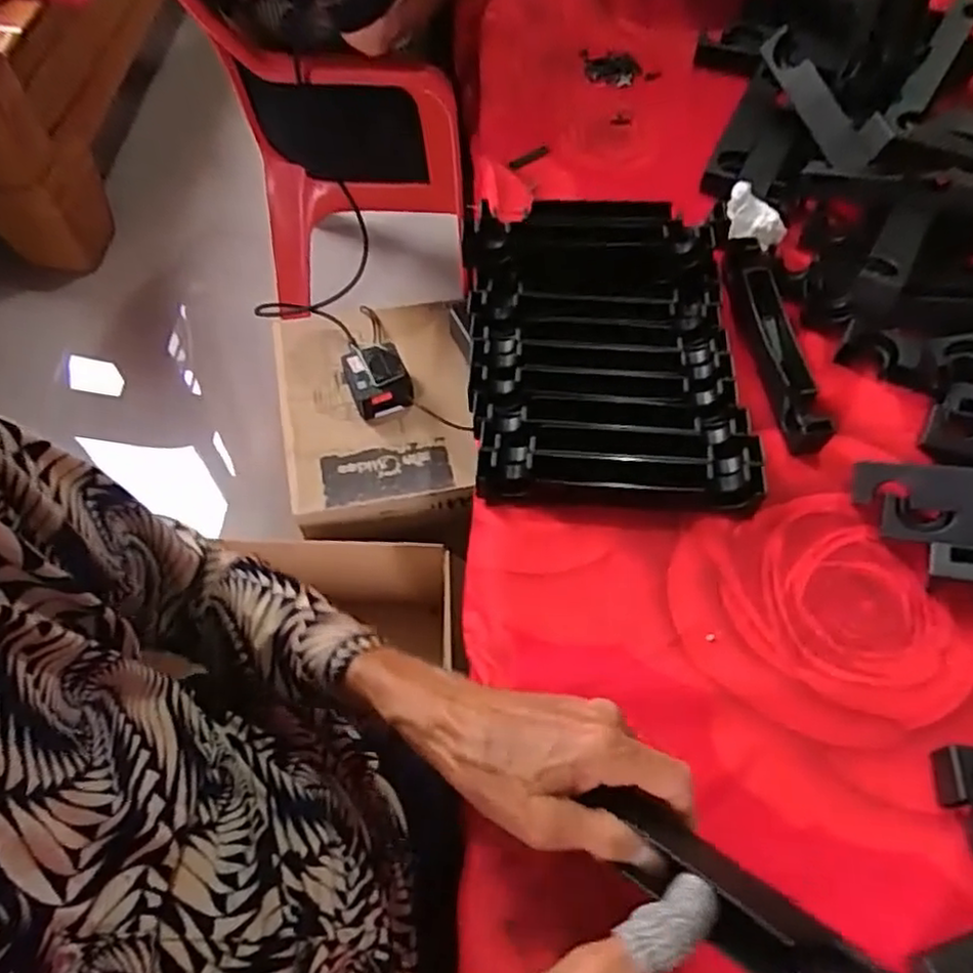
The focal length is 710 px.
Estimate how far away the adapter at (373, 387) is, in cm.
89.9
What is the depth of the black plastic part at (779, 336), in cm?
55.0
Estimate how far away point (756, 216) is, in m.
0.582
